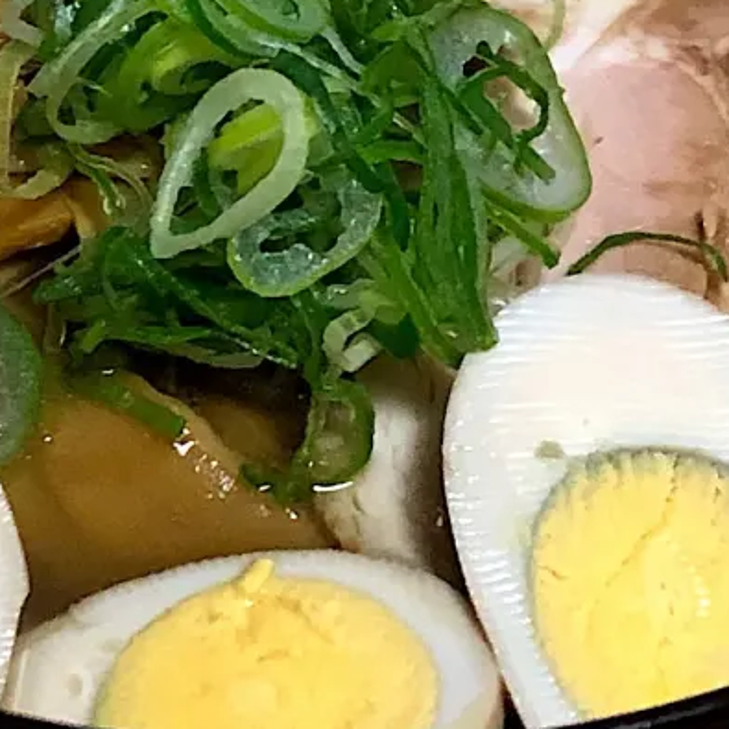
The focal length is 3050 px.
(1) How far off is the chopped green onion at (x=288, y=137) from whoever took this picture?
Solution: 311 mm
